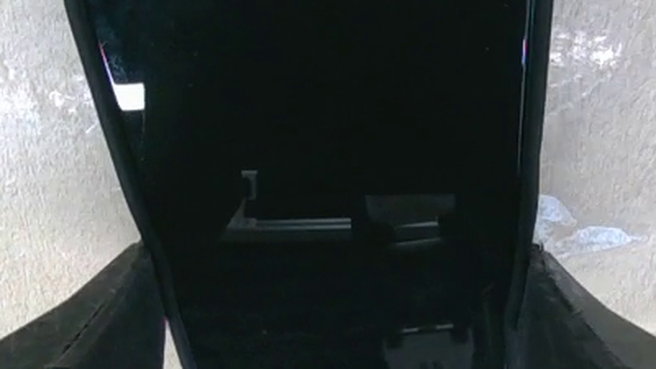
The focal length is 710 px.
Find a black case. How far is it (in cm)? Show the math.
Position in the image: (332, 151)
Opposite edges: (128, 203), (540, 169)
Size in the image = √((540 − 128)² + (203 − 169)²) = 413 px
Physical size ≈ 7.6 cm
Depth = focal length × physical size ÷ size in the image = 710 × 7.6 ÷ 413 = 13.1 cm
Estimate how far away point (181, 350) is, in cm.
15.4
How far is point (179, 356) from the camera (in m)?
0.157
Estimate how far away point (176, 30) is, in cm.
11.5
